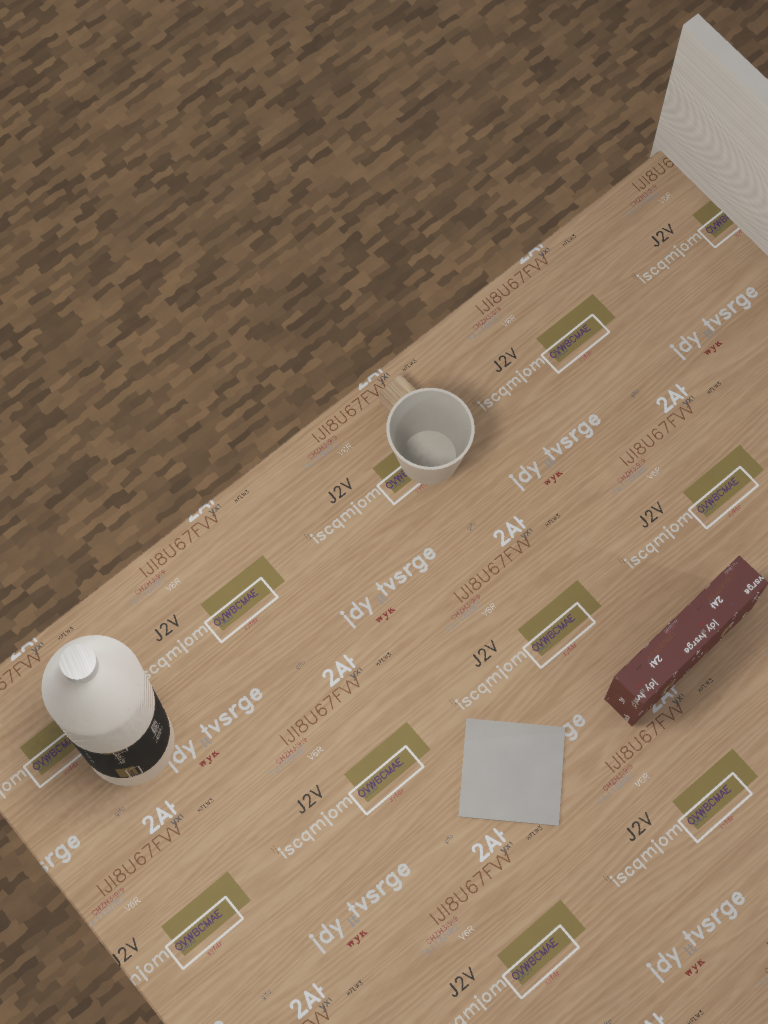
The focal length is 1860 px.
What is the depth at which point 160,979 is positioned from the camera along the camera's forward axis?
1.742 m

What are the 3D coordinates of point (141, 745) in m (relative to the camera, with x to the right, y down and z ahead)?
(-0.220, 0.212, 1.681)

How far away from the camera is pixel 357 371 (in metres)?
2.955

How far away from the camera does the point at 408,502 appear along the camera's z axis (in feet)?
6.218

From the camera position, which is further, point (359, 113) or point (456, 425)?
point (359, 113)

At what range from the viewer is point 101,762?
1.699 meters

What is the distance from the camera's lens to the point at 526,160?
3.077 meters

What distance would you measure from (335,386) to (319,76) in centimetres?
56.8

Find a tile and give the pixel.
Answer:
[512, 772]

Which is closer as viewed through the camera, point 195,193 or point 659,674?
point 659,674

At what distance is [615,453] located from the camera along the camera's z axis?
6.270 feet

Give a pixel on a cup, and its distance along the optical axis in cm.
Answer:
[430, 434], 191.5 cm

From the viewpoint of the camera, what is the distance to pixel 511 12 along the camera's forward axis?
3.171 metres

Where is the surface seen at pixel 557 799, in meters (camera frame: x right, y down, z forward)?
(0.167, 0.277, 1.791)

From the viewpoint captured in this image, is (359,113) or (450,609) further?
(359,113)

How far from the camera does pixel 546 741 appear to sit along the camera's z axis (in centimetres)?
181.0

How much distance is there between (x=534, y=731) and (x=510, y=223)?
1.406 metres

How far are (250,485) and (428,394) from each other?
0.208m

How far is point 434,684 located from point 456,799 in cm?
11.6
